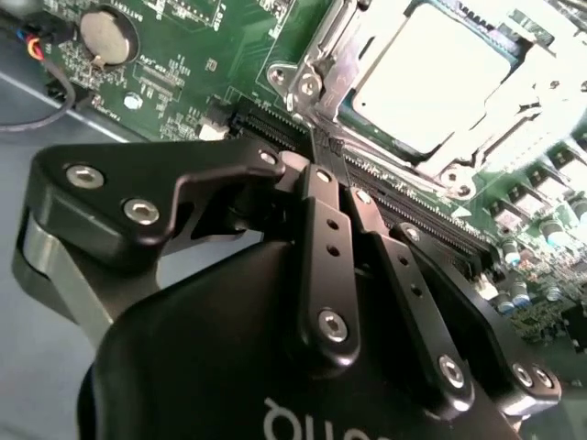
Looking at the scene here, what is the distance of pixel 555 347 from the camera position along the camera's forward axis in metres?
0.209

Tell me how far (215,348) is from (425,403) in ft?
0.139

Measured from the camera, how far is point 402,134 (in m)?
0.143

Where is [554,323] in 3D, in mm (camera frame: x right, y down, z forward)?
(152, 60, 207)

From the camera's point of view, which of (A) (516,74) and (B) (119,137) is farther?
(B) (119,137)

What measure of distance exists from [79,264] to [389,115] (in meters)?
0.115

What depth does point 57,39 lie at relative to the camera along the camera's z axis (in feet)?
0.473

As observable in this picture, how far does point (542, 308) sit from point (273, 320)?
197mm

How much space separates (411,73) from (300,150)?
54 mm

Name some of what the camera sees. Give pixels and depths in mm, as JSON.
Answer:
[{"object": "cpu", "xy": [431, 77], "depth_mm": 128}]

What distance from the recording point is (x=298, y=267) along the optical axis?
0.267 ft

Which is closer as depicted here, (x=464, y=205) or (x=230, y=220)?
(x=230, y=220)

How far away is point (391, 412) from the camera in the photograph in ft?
0.220

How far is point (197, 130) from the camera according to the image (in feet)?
0.559

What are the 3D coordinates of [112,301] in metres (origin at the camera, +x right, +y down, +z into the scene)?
(-0.034, 0.016, 0.068)

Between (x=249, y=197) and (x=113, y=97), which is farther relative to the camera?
(x=113, y=97)

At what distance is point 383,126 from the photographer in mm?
142

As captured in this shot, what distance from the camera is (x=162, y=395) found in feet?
0.171
